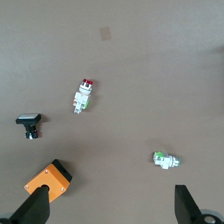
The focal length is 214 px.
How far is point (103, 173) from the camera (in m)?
0.576
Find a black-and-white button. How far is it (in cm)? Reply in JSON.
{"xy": [29, 125], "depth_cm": 52.1}
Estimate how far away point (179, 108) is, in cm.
54.1
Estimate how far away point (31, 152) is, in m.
0.565
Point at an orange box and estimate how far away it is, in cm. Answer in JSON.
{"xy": [48, 180], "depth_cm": 50.7}
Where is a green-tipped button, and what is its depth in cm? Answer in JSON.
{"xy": [167, 161], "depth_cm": 53.1}
